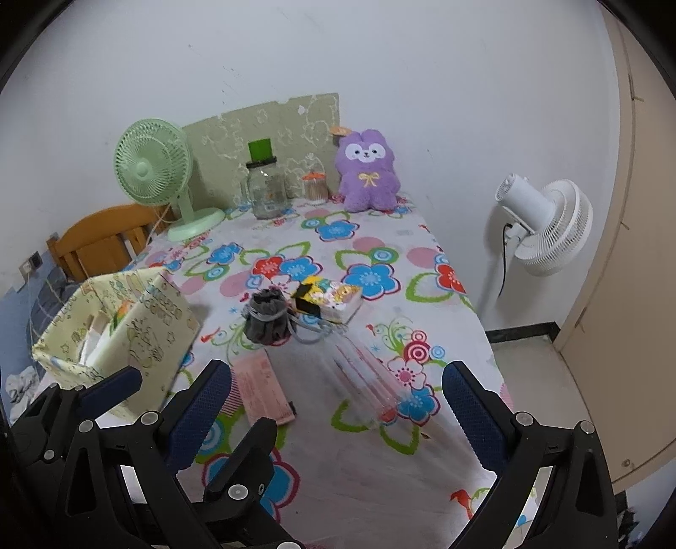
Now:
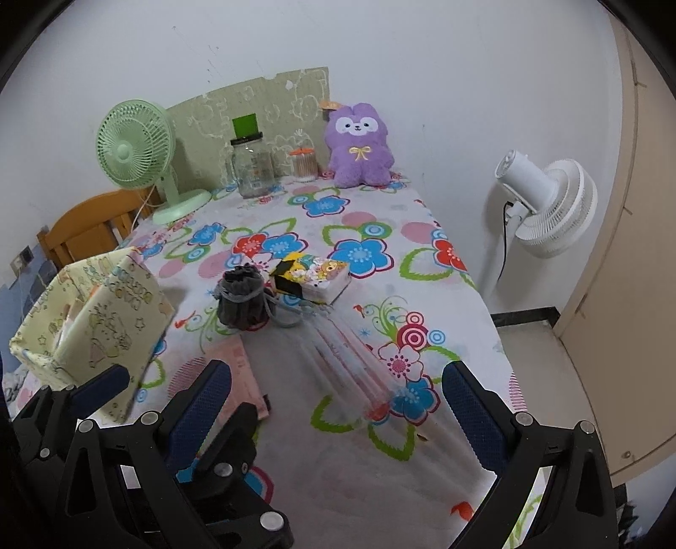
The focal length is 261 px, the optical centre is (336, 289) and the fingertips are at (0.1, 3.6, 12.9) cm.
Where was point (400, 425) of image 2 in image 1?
[406, 426]
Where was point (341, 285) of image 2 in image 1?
[354, 307]
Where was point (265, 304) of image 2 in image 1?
[288, 322]
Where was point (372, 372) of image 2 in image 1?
[383, 381]
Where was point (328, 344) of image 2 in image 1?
[345, 358]
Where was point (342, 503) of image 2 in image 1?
[360, 491]
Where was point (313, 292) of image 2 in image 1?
[330, 313]
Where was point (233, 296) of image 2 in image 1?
[262, 316]
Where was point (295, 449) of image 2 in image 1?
[318, 447]
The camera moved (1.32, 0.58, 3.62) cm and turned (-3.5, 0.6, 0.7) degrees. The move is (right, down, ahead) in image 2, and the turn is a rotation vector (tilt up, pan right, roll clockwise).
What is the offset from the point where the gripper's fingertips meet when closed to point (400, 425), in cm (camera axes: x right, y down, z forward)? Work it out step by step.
Same point in image 1: (406, 426)
Lens distortion: too large to triangulate
Estimated depth ≈ 16.0 cm
Right of the camera ≈ 4.5 cm
Down from the camera ≈ 9.5 cm
Offset = (right, down, depth) − fingertips = (4.5, 9.5, 16.0) − (0.1, 3.6, 12.9) = (4.4, 5.9, 3.1) cm
Between the fingers? no
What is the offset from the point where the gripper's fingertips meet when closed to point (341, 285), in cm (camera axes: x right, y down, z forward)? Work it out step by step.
Same point in image 1: (354, 307)
Lens distortion: too large to triangulate
Estimated depth ≈ 26.1 cm
Right of the camera = (x − centre x) × depth ÷ focal length = (341 − 336) × 26.1 ÷ 261 = 0.5 cm
Down from the camera = (y − centre y) × depth ÷ focal length = (285 − 289) × 26.1 ÷ 261 = -0.4 cm
Offset = (right, down, depth) − fingertips = (0.5, -0.4, 26.1) − (0.1, 3.6, 12.9) = (0.4, -4.0, 13.2) cm
Between the fingers? no
